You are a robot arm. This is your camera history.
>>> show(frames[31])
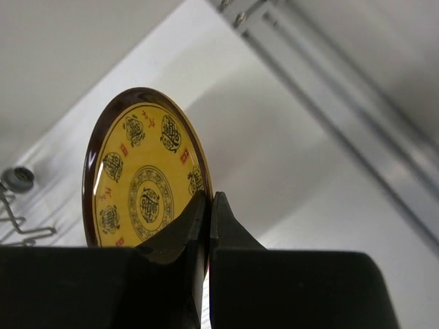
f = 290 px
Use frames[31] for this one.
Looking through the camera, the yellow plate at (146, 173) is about 176 mm away.
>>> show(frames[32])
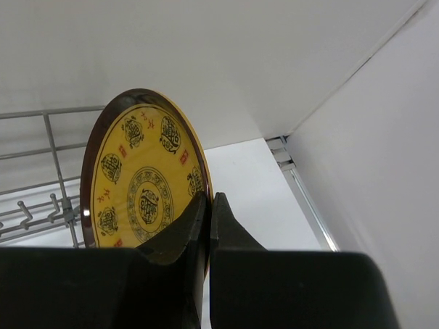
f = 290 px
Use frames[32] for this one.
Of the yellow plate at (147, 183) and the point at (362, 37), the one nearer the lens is the yellow plate at (147, 183).
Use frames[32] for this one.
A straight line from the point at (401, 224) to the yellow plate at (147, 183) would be 431 mm long.
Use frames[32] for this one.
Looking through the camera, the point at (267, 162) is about 534 mm away.
